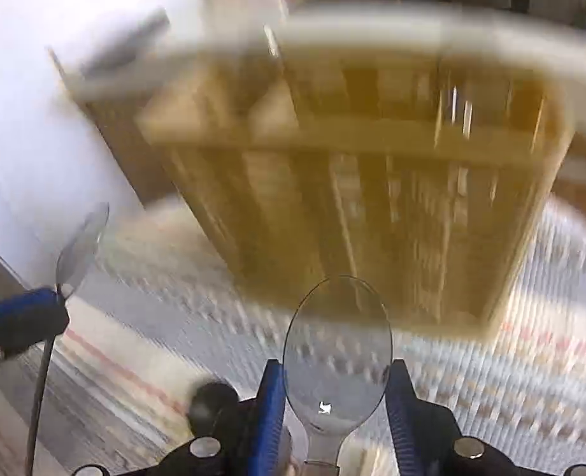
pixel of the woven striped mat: (x=562, y=426)
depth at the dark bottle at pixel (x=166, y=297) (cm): Not in frame.
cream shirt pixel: Not visible.
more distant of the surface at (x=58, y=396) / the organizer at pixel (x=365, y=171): surface at (x=58, y=396)
